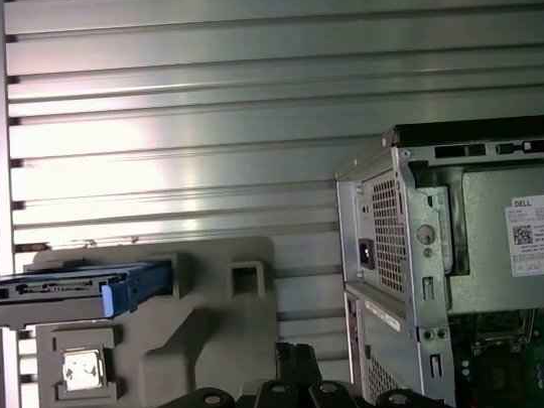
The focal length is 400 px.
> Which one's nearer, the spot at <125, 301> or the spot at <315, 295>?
spot at <125, 301>
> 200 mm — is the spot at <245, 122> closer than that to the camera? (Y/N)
N
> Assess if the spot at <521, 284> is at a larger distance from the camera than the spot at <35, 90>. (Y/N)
N
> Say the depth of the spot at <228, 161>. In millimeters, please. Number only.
375
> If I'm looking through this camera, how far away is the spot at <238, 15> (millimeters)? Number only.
383
